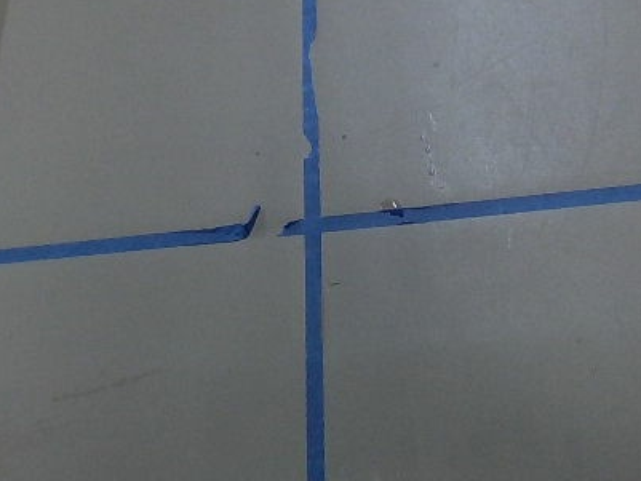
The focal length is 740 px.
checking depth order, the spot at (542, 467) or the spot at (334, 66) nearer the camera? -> the spot at (542, 467)
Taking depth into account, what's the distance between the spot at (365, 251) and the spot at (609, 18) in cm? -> approx. 21.3 centimeters
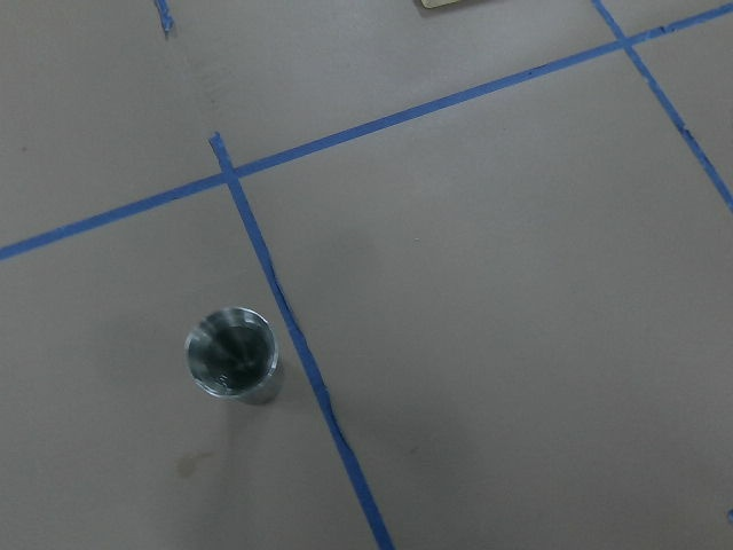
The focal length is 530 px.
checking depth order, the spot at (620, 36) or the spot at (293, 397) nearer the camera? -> the spot at (293, 397)
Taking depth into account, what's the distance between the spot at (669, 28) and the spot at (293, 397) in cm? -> approx. 51.0 centimeters
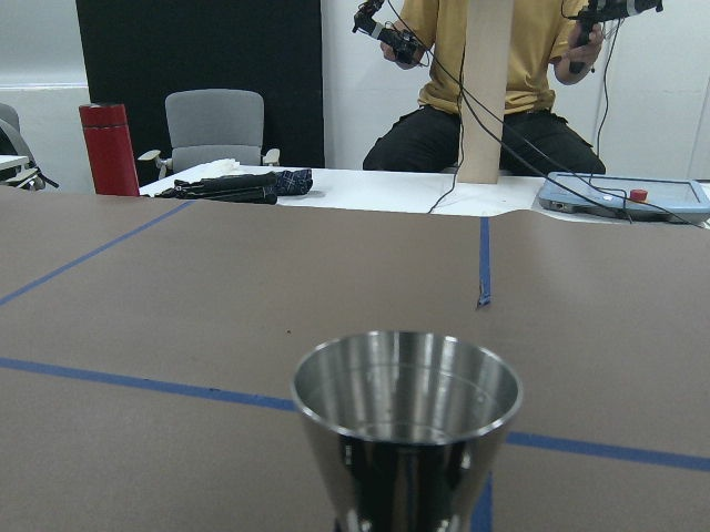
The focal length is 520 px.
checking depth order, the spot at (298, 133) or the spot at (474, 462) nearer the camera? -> the spot at (474, 462)
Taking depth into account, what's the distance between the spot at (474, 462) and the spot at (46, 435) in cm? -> approx. 24.0 centimeters
